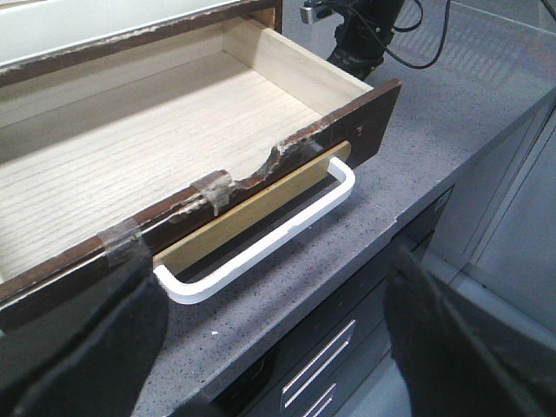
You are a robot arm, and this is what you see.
Of pixel (235, 19) and pixel (69, 15), which has the smaller depth? Answer in a sentence.
=> Pixel (69, 15) is closer to the camera.
Give the pixel coordinates of any drawer.
=> (175, 114)
What's the distance to pixel (91, 246) from the camera position? Give it in cm. Tell me briefly.
=> Somewhere near 21.5 centimetres.
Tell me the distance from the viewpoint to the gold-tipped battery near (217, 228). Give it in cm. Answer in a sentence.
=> No gold-tipped battery in view, so I can't say.
